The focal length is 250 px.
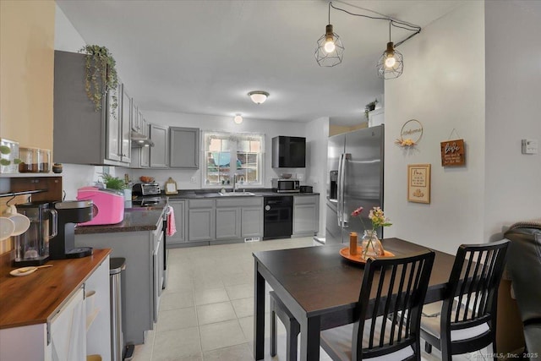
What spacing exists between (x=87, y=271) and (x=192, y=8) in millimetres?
1843

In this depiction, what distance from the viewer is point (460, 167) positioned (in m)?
1.83

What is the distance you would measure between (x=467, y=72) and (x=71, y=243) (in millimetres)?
2780

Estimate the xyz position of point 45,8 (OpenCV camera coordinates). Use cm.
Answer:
(-148, -113, 167)

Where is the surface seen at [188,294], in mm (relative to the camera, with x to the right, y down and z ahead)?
(-887, 1241, 2766)

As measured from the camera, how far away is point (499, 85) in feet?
5.62

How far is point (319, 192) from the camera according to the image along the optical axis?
5.32 meters

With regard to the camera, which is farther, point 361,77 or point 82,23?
point 361,77

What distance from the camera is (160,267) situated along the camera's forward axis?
2.51 m

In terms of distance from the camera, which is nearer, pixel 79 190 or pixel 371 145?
pixel 79 190

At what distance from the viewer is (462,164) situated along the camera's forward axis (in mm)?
1799

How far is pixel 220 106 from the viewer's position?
14.7 ft

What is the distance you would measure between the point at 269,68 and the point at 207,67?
2.27 feet

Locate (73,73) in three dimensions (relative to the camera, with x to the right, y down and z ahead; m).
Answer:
(-1.43, -0.78, 1.85)

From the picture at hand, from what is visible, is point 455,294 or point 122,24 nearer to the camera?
point 455,294

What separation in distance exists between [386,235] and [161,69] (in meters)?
3.04

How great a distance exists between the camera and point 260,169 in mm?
5629

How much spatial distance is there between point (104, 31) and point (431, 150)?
2885mm

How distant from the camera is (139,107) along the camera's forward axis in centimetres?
456

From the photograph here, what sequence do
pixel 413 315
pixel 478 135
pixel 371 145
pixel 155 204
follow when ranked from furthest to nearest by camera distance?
1. pixel 155 204
2. pixel 371 145
3. pixel 478 135
4. pixel 413 315

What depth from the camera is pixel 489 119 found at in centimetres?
169

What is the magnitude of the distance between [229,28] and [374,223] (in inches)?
74.9

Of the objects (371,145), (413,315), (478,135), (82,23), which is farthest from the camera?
(371,145)
